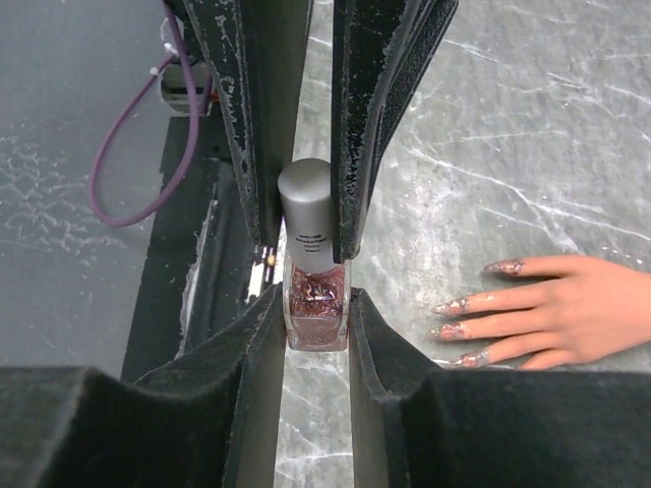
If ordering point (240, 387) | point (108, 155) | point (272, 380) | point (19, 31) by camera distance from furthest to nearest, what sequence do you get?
1. point (19, 31)
2. point (108, 155)
3. point (272, 380)
4. point (240, 387)

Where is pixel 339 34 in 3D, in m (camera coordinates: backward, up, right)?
(-0.078, 0.037, 0.002)

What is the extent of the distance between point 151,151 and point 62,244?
5.05 inches

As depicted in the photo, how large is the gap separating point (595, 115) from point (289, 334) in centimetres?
41.7

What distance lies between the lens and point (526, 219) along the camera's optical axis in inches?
15.64

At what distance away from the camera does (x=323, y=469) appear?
0.362 metres

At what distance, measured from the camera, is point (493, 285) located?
1.262ft

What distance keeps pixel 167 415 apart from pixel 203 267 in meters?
0.390

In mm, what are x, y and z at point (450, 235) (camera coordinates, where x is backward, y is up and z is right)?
(-402, 8, 114)

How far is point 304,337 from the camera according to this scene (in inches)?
5.49

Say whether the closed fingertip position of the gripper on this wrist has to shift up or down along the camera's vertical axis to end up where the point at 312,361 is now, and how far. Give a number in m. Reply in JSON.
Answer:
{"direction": "down", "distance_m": 0.085}

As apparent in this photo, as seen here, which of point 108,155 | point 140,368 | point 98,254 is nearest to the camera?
point 140,368

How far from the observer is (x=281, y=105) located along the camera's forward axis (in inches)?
4.14

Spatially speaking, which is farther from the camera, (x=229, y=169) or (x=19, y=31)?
(x=19, y=31)

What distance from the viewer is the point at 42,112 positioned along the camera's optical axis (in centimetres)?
49.9

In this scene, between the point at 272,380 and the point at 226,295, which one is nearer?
the point at 272,380

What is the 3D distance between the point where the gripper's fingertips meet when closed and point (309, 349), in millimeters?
17

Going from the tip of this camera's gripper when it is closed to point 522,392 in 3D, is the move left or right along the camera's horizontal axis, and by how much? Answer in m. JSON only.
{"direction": "right", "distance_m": 0.017}

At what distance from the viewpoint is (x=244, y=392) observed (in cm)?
7.8

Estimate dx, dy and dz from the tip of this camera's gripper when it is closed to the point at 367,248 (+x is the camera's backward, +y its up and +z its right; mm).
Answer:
(-260, 14, 42)

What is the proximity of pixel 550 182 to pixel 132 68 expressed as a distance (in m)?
0.459

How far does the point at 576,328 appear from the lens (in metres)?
0.338

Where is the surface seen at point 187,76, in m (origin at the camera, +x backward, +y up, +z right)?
(-0.387, 0.146, -0.120)

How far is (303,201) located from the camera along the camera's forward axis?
10.5 centimetres

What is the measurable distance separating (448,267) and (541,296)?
0.080m

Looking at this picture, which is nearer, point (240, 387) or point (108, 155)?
point (240, 387)

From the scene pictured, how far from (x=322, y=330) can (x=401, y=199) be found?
29.9cm
